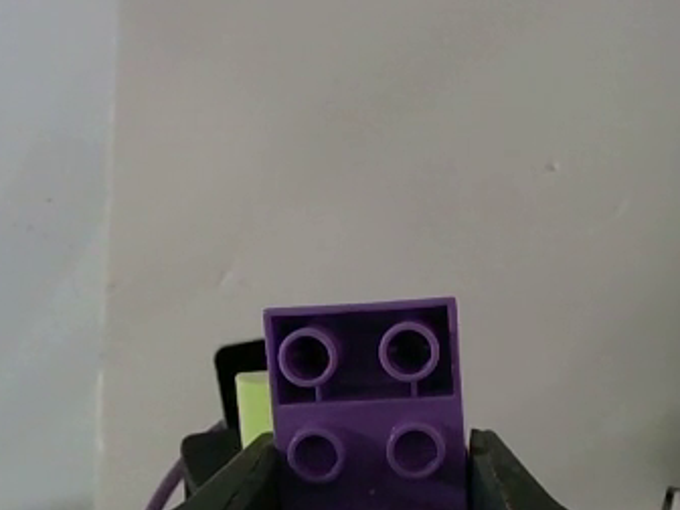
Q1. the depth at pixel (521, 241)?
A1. 69.1 centimetres or so.

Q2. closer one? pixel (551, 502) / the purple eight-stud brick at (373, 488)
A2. Pixel (551, 502) is nearer.

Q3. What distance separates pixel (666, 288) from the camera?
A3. I'd say 67.7 centimetres.

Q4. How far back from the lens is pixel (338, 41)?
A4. The depth is 68.8 centimetres.

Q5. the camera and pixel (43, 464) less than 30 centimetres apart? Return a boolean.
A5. false

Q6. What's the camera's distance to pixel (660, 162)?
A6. Roughly 66.1 centimetres.

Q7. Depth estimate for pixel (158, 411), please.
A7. Around 75.7 centimetres.

